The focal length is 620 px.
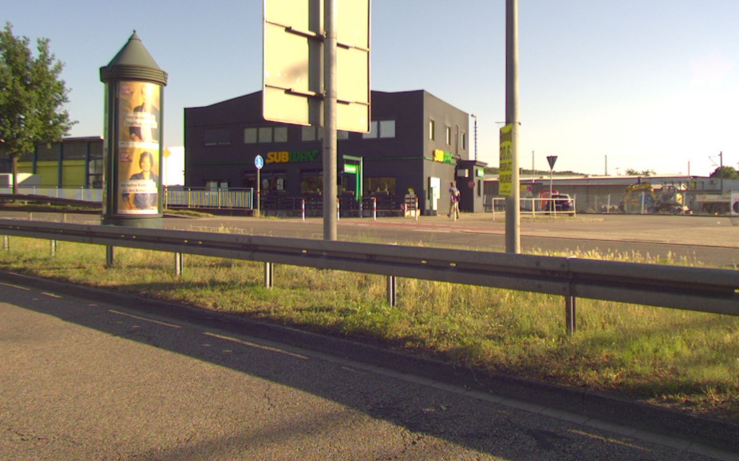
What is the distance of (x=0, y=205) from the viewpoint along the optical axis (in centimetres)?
4019

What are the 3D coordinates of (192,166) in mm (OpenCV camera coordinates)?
(-12369, -4397, 43649)

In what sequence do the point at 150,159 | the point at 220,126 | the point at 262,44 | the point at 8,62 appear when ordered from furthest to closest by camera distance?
the point at 220,126
the point at 8,62
the point at 150,159
the point at 262,44

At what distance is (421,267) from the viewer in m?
5.80

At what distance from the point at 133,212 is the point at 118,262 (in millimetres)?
6070

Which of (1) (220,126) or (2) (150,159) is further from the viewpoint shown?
(1) (220,126)

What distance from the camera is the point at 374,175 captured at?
37.8 metres

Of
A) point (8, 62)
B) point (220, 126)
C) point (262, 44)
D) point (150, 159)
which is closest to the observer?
point (262, 44)

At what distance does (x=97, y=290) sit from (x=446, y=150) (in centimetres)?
3402

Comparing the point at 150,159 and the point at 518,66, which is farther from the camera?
the point at 150,159

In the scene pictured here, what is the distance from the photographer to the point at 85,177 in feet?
175

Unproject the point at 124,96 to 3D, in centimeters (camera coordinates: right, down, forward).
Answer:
(-637, -341, 1612)

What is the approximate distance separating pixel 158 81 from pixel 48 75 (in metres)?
23.1

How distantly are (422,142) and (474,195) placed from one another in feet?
27.4

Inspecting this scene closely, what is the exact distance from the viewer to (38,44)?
3511 centimetres

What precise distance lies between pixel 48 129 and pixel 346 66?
102 ft

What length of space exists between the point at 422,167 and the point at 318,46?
26714mm

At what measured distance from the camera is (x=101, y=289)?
27.9 feet

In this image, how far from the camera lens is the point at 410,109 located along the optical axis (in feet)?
120

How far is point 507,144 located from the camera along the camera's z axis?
814 cm

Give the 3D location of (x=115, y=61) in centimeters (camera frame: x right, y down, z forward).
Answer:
(-668, -434, 1625)

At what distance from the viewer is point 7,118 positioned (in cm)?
3462

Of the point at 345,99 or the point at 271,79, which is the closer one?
the point at 271,79
